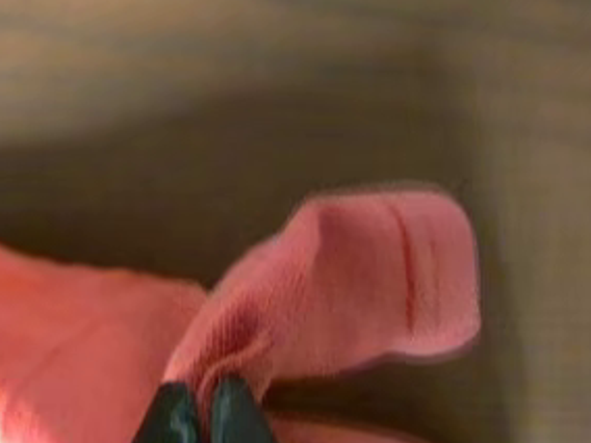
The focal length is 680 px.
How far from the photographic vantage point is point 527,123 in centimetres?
26.6

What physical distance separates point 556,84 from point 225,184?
13.0 centimetres

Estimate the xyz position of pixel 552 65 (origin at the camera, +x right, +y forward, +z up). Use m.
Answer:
(0.094, 0.264, 0.059)

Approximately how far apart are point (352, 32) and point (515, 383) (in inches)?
5.85

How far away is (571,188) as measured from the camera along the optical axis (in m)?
0.267

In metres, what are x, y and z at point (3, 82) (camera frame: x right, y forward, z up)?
(-0.125, 0.273, 0.060)

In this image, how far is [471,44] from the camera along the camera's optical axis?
0.866ft

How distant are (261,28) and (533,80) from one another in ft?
0.344

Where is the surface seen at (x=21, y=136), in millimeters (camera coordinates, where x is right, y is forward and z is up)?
(-117, 274, 36)

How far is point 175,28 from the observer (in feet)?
0.878

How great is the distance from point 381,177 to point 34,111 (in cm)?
14.6

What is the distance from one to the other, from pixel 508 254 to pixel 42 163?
0.190m

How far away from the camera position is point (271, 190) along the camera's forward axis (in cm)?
27.2

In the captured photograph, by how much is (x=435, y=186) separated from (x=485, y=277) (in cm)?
4.0

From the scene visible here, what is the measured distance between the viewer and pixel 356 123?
0.880 ft

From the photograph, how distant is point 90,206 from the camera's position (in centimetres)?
27.5

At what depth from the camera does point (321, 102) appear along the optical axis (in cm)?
26.8

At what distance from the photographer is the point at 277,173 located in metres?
0.271
